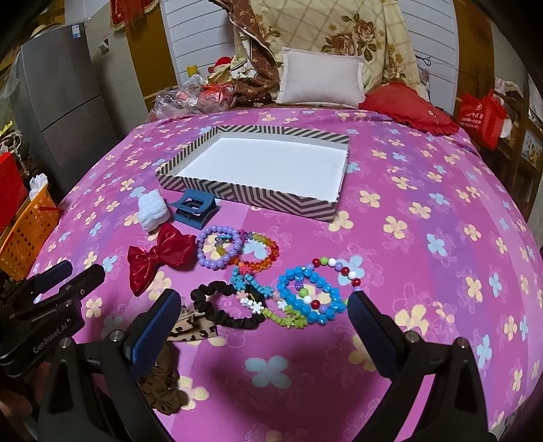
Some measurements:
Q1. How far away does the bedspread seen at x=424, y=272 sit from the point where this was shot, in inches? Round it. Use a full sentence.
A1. The z-distance from the camera to the bedspread seen at x=424, y=272 is 8 inches.

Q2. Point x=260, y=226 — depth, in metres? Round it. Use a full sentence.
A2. Relative to the camera, point x=260, y=226 sits at a depth of 0.28 metres.

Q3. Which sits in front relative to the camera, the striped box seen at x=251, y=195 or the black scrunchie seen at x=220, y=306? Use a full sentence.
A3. For the striped box seen at x=251, y=195 versus the black scrunchie seen at x=220, y=306, closer to the camera is the black scrunchie.

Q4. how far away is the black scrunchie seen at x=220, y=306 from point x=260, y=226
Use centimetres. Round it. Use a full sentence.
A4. The estimated distance from the black scrunchie seen at x=220, y=306 to point x=260, y=226 is 12 centimetres.

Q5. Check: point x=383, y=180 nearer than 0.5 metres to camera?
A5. yes

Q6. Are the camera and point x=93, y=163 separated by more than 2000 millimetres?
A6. no

